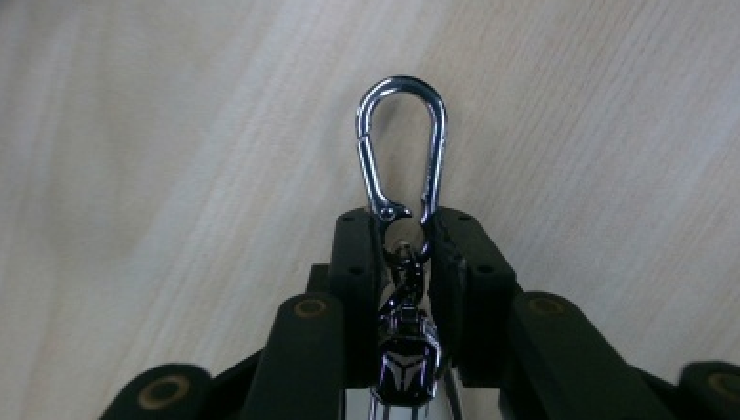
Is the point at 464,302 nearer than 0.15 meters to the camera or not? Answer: Yes
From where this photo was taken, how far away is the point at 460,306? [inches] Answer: About 2.9 inches.
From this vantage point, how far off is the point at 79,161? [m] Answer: About 0.115 meters from the camera.
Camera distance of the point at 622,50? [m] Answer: Depth: 0.107 meters.
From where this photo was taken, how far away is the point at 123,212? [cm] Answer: Somewhere near 11.7 centimeters.
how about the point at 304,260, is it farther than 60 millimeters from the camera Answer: Yes
